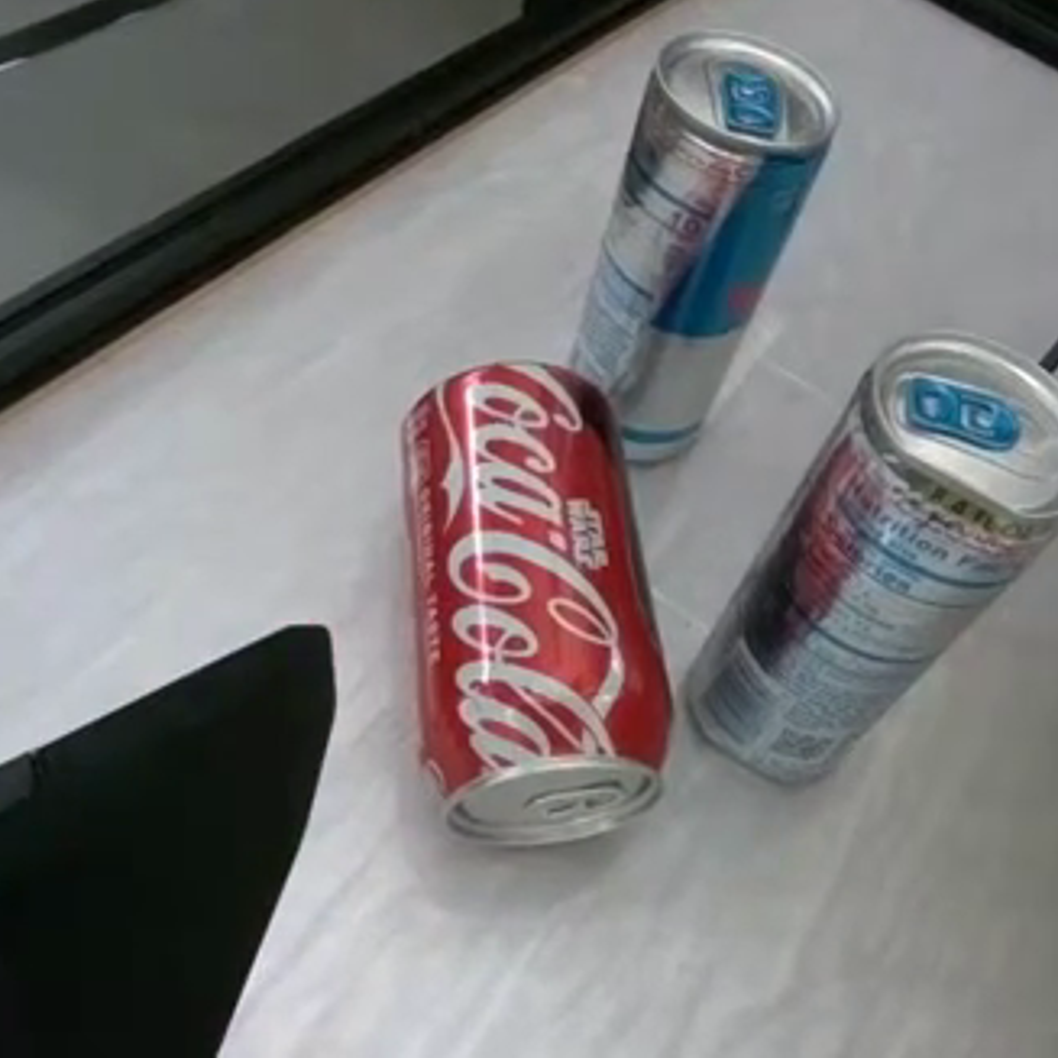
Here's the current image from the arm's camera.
(1) After trading the spots of the silver can seen at 956,470 and the red can seen at 545,684, which way would the red can seen at 545,684 have moved in the picture, right or left?
Solution: right
(2) If the hand sits mid-frame, which side of it, right or left, has less room to spare because of the silver can seen at 956,470?
Solution: right
(3) Moving your eyes downward from the top of the picture, which do you hit first: the silver can seen at 956,470 or the red can seen at 545,684?
Solution: the silver can
